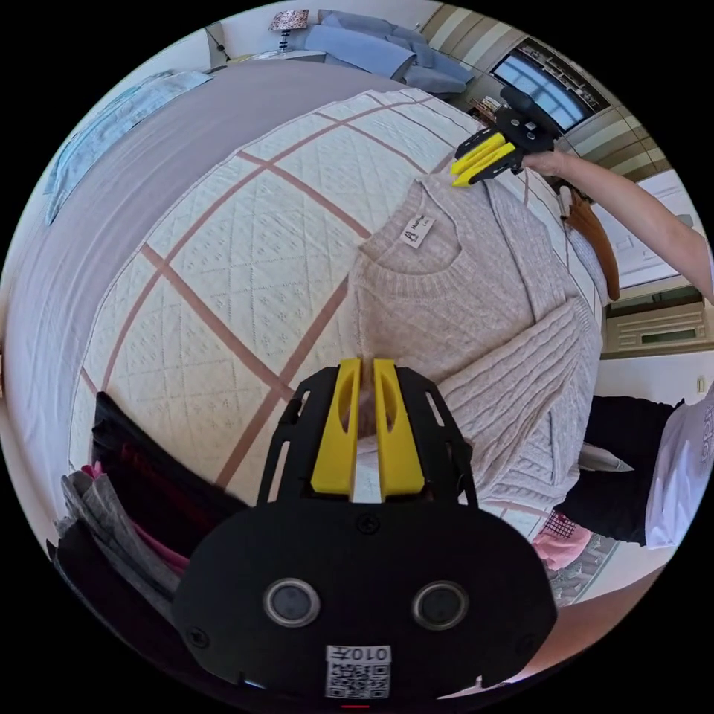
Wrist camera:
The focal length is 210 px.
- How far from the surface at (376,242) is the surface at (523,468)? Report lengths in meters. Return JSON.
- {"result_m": 0.344}
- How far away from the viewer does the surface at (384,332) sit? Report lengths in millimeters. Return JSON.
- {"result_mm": 179}
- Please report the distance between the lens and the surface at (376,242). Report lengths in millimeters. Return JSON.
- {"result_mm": 186}
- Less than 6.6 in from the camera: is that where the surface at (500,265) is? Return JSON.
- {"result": false}
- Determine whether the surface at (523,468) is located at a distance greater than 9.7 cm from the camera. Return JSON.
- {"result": true}
